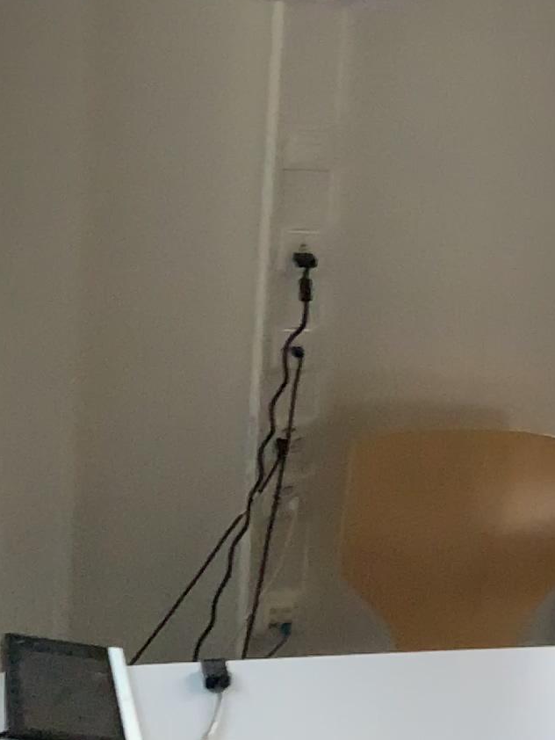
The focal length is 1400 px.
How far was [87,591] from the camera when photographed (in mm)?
2619

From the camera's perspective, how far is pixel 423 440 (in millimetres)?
2481

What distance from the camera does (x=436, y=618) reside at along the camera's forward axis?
238cm

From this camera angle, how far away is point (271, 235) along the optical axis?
2.44 metres

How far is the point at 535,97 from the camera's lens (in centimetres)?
248

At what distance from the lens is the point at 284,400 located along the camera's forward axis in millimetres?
2505

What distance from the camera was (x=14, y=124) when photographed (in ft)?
7.56

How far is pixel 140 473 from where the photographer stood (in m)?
2.57

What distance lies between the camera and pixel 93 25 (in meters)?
2.30

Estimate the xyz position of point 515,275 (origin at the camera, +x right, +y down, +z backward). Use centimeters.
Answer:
(44, -17, -257)
